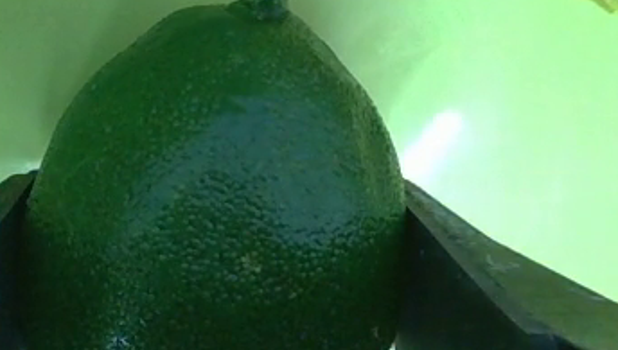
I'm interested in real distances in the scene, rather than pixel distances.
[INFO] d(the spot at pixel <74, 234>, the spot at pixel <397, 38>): 0.08 meters.
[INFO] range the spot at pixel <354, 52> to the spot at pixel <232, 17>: 0.05 meters.
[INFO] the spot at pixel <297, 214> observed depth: 0.11 meters.
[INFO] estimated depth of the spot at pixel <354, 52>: 0.16 meters.
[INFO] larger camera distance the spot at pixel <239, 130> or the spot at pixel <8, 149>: The spot at pixel <8, 149>.
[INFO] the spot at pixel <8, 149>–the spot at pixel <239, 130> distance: 0.07 meters.
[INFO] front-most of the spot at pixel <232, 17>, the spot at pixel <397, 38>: The spot at pixel <232, 17>.
